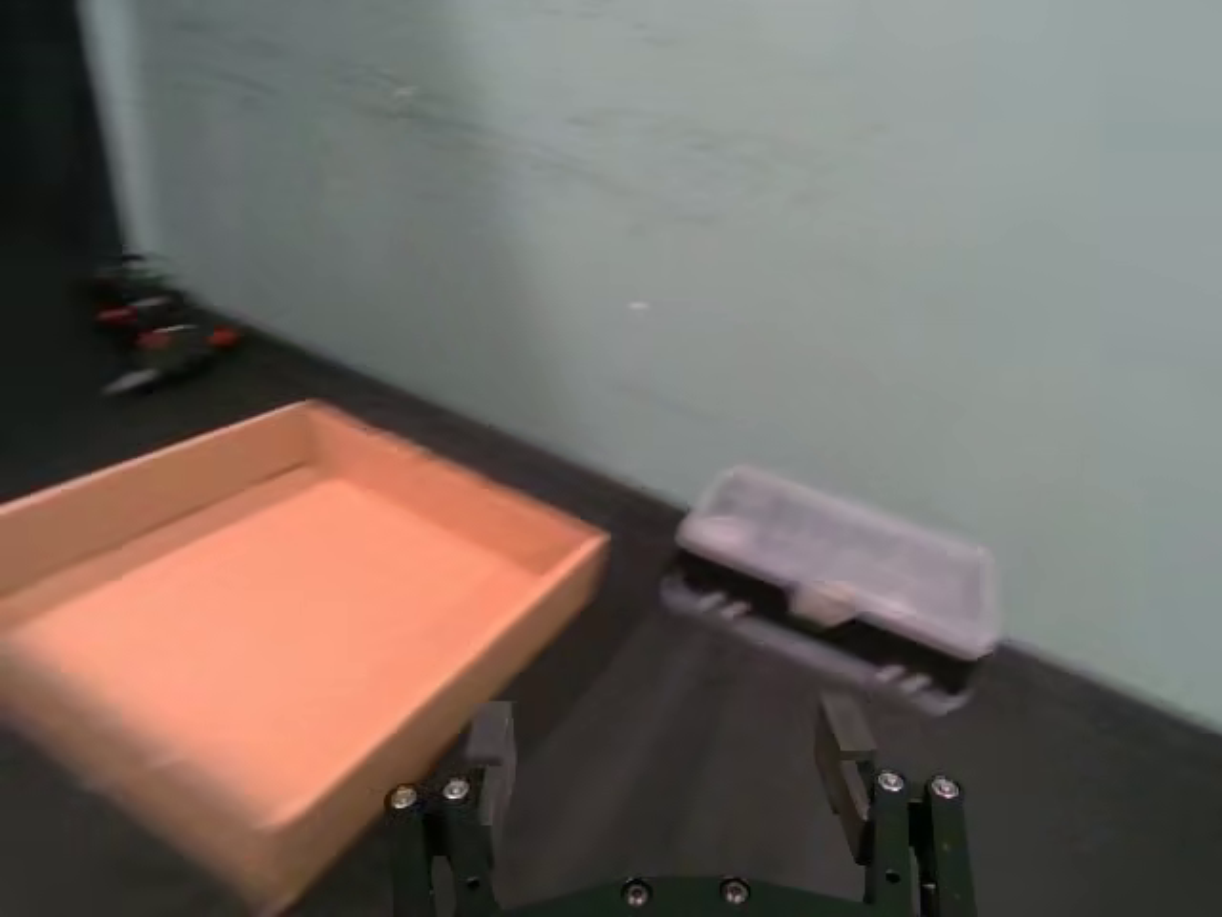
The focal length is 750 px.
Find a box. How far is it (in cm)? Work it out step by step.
Pixel: (264, 612)
Endpoints: (83, 778), (400, 441)
Span in pixels = sqrt((400 - 83)^2 + (778 - 441)^2) = 463 px
Physical span ≈ 20.9 cm
Distance = focal length * physical span / span in pixels = 750 * 20.9 / 463 = 33.9 cm
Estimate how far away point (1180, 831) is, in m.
0.334
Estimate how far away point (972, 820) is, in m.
0.316
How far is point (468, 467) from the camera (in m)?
0.486
